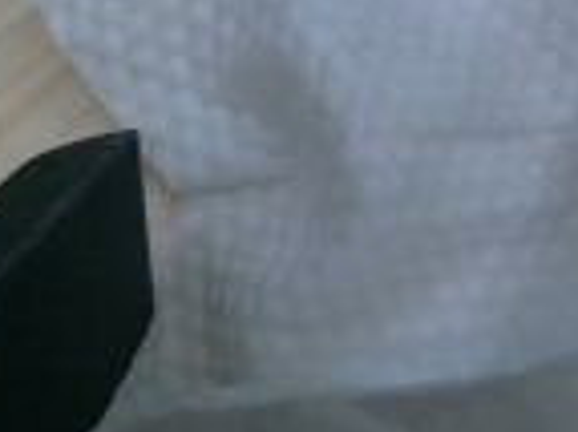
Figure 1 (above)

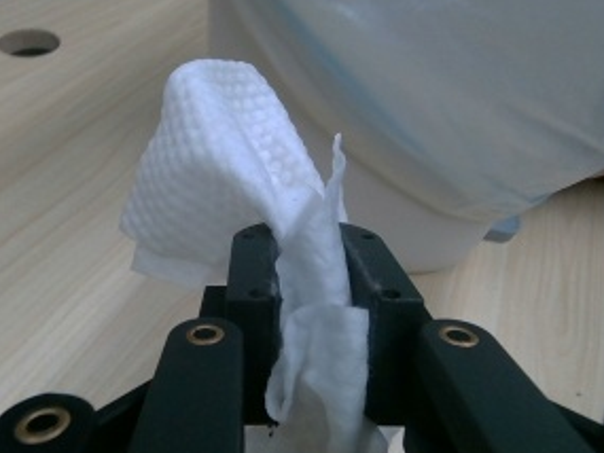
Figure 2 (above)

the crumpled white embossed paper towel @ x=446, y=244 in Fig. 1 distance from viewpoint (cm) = 9.0
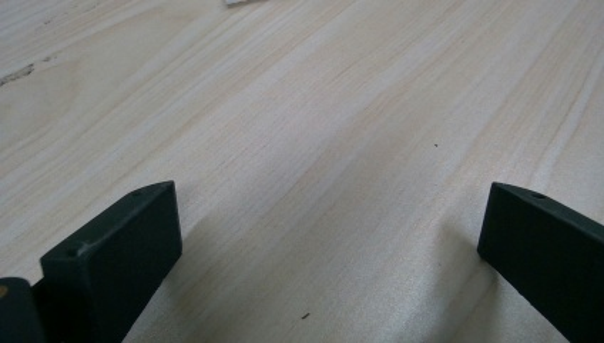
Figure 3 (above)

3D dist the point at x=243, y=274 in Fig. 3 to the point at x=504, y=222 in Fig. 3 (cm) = 7.4
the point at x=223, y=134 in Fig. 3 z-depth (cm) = 11.8
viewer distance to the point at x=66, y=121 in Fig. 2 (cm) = 31.7
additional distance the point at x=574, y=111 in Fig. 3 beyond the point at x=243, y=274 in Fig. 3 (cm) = 2.7
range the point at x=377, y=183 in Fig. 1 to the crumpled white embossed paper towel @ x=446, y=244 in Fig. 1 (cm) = 0.9
